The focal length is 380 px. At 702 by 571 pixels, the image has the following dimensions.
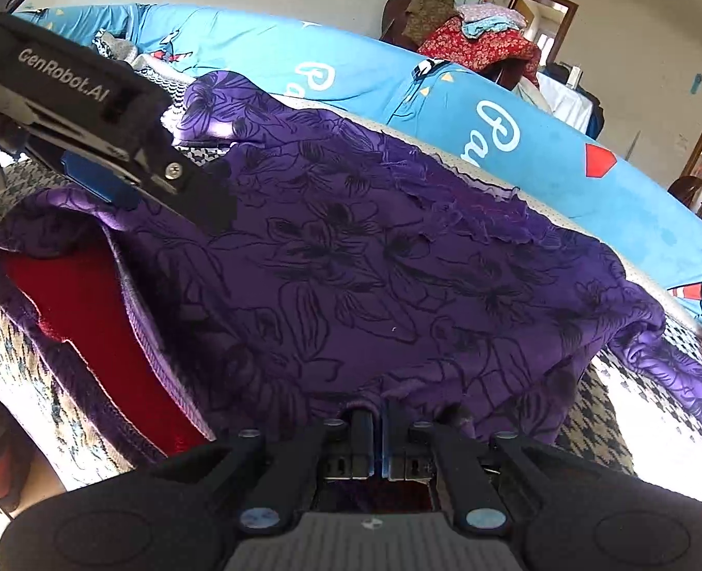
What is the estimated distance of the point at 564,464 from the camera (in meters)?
0.07

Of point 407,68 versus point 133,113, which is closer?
point 133,113

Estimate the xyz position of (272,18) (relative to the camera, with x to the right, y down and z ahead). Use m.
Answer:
(-0.158, -0.522, 0.609)

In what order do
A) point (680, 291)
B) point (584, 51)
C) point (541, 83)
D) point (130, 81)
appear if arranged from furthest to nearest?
1. point (584, 51)
2. point (541, 83)
3. point (680, 291)
4. point (130, 81)

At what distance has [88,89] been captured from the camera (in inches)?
3.66

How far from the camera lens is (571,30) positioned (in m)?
2.81

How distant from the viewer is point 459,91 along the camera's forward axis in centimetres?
54.7

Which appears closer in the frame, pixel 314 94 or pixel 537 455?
pixel 537 455

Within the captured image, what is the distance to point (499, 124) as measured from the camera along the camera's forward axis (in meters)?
0.54

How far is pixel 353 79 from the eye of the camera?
22.98 inches

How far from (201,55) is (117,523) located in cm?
82.5

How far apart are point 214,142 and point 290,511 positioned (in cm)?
43.7

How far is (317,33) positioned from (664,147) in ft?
12.96

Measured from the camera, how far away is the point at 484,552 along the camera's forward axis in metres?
0.04

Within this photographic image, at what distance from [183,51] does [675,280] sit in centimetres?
103.7

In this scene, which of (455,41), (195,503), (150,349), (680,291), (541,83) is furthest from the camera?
(541,83)

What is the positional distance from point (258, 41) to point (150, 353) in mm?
669

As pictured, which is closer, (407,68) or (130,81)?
(130,81)

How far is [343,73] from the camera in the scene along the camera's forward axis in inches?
23.04

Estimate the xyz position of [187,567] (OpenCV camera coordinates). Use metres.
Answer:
(-0.024, 0.039, 0.039)

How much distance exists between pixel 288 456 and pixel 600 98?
14.036ft

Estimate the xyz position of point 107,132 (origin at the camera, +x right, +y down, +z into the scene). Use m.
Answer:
(-0.080, -0.052, 0.101)

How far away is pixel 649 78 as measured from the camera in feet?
8.35
